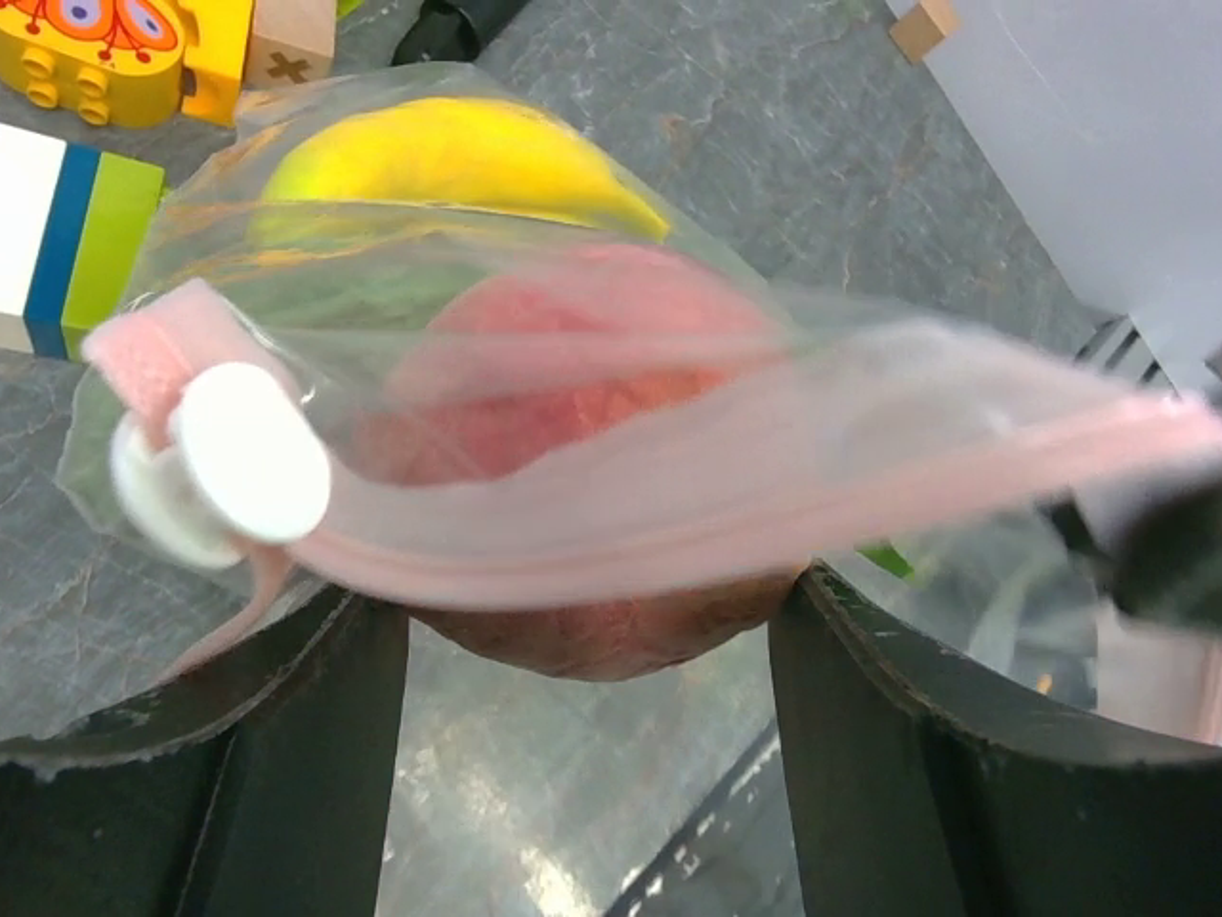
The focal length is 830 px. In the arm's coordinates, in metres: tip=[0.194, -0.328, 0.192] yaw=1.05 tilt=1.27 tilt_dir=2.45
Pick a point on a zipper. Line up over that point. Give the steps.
Zipper: at (701, 535)
Spot straight below the gripper: (371, 662)
Gap right in the image ≈ -0.020 m, ignoring height (the point only appears right of the landing spot because of the viewpoint)
Gap up in the image ≈ -0.011 m, ignoring height (the point only appears above the landing spot because of the viewpoint)
Image right, in the arm's axes = (cos(yaw), sin(yaw)) = (cos(1.05), sin(1.05)) = (0.498, 0.867)
Image up, in the arm's axes = (-sin(yaw), cos(yaw)) = (-0.867, 0.498)
Move = gap right * image right + gap up * image up = -0.020 * (0.498, 0.867) + (-0.011) * (-0.867, 0.498) = (0.000, -0.023) m
Target = tip + move = (0.194, -0.328) + (0.000, -0.023) = (0.194, -0.351) m
Distance to move = sqrt(0.000^2 + (-0.023)^2) = 0.023 m
Lined up before moving (within 0.02 m)? 0.023 >= 0.02, so no
